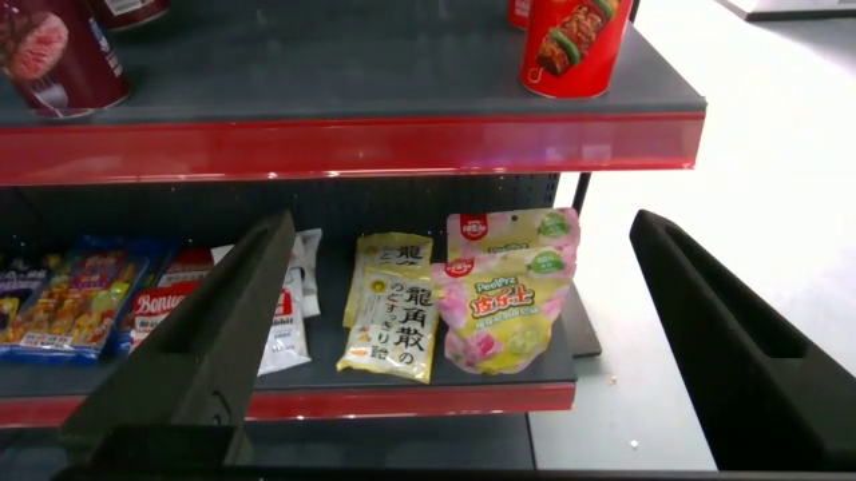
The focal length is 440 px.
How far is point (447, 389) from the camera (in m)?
0.61
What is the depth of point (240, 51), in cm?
39.2
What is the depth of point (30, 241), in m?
0.81
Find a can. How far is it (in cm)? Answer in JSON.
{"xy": [575, 31], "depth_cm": 27.6}
